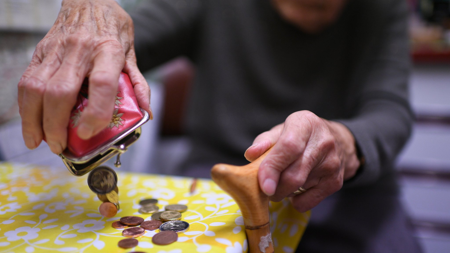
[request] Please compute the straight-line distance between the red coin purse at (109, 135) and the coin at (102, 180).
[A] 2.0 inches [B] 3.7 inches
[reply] [A] 2.0 inches
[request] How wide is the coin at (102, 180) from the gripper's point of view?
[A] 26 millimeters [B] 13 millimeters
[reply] [A] 26 millimeters
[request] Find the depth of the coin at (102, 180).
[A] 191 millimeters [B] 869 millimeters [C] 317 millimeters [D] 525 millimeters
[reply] [C] 317 millimeters
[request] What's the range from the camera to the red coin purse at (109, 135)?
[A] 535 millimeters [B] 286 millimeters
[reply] [B] 286 millimeters
